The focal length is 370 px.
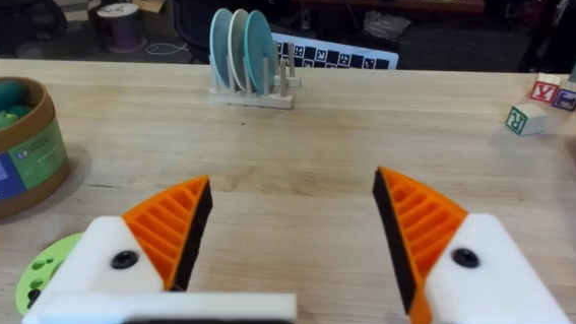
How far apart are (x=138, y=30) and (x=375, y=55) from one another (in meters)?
2.367

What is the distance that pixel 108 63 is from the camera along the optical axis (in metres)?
0.664

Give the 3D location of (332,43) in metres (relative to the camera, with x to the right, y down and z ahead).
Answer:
(0.186, -0.496, 1.544)

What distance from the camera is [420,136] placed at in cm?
49.3

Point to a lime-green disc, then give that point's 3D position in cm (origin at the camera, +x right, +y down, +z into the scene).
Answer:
[43, 269], at (-20.6, 9.1, 31.1)

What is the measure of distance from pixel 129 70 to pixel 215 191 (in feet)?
1.179

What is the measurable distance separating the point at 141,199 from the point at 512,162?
0.435m

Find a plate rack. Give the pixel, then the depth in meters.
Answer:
(252,99), 0.547 meters

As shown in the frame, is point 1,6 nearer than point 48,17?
Yes

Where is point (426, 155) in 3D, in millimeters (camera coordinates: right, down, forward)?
(171, -8, 462)

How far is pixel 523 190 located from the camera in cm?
41.4

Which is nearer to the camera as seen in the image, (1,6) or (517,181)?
(517,181)

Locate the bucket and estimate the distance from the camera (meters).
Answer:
(6,153), 0.341 meters

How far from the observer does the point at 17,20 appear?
1701 millimetres

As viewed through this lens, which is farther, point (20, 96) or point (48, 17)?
point (48, 17)

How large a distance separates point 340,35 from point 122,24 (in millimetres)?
2186

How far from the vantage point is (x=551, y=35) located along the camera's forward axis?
2368mm

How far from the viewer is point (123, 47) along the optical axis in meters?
3.089

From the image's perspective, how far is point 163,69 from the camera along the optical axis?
0.647 metres

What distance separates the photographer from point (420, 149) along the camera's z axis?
47.1 cm
